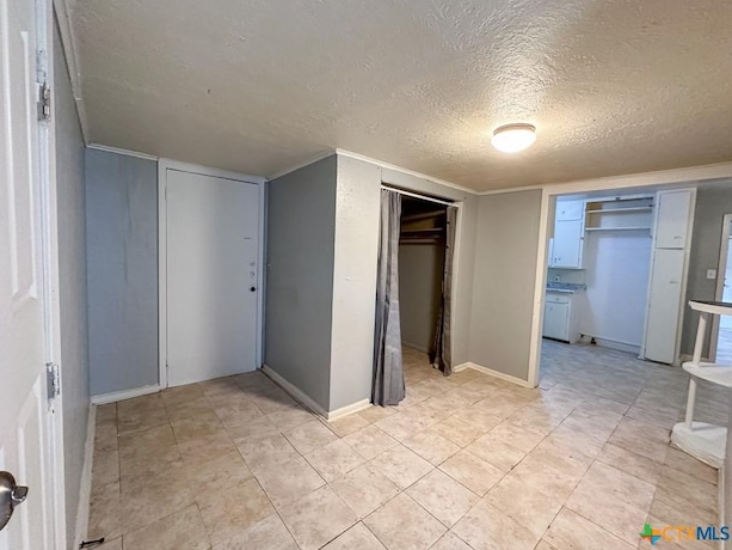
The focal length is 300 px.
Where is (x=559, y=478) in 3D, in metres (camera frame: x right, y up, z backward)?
(1.23, -1.30, -1.93)

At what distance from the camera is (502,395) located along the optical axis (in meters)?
3.09

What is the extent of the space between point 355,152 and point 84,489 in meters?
2.71

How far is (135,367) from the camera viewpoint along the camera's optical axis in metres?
2.75

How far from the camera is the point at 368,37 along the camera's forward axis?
1150 mm

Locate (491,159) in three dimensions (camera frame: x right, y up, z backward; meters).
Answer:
(1.03, 0.95, -2.48)

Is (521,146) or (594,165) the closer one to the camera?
(521,146)

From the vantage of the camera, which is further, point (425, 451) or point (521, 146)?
point (425, 451)

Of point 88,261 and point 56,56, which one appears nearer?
point 56,56

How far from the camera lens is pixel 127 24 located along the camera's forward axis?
1123mm

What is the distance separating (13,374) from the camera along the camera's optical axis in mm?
607

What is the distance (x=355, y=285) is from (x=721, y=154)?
286 centimetres

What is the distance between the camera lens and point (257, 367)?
11.6ft

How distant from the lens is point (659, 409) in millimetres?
2857

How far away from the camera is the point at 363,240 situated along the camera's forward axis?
2612 mm

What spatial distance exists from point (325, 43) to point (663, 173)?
3.04 meters

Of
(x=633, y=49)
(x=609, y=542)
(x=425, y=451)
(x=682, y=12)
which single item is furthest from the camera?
(x=425, y=451)

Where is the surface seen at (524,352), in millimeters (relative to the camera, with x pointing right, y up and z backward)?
(1744, -846, -3325)

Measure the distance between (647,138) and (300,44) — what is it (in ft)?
7.24

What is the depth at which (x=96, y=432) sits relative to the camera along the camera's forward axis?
2.19 m

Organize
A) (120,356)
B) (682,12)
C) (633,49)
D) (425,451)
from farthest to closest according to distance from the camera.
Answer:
(120,356) → (425,451) → (633,49) → (682,12)

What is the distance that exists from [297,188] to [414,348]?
2841mm

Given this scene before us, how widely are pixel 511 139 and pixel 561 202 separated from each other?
422 cm
